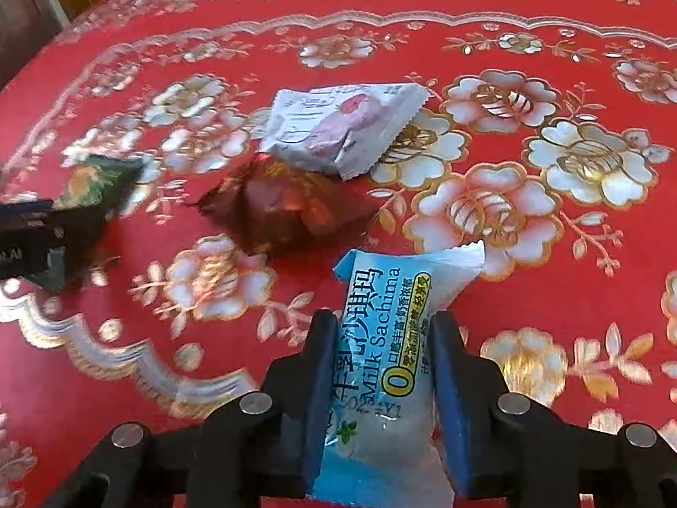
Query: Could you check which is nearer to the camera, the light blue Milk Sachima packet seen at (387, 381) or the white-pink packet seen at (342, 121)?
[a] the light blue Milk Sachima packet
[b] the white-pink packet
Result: a
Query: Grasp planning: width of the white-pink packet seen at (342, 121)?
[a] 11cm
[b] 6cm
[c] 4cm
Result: b
